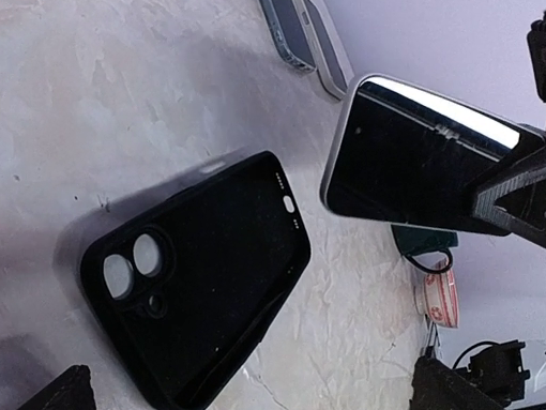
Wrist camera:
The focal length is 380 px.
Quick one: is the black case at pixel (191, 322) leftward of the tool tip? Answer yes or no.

yes

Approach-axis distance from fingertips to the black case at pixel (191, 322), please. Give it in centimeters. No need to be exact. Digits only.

5

